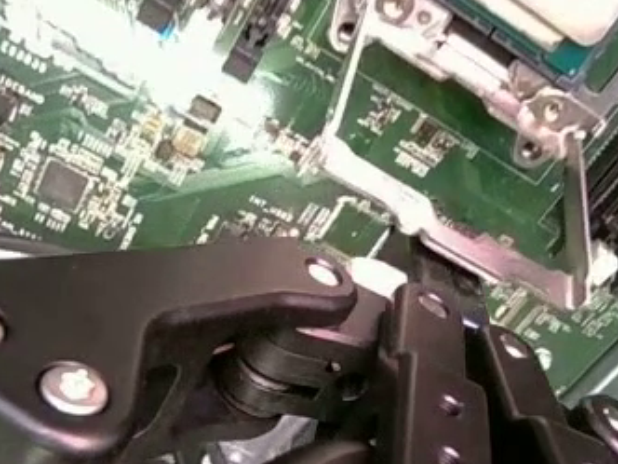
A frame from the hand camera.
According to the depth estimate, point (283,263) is 11 cm from the camera.
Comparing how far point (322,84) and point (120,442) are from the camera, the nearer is point (120,442).
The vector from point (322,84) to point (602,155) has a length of 7 cm.
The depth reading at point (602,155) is 19 cm.
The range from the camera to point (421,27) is 18 cm.
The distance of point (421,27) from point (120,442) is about 13 cm.
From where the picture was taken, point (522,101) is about 18 cm away.
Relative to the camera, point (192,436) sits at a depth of 10 cm.
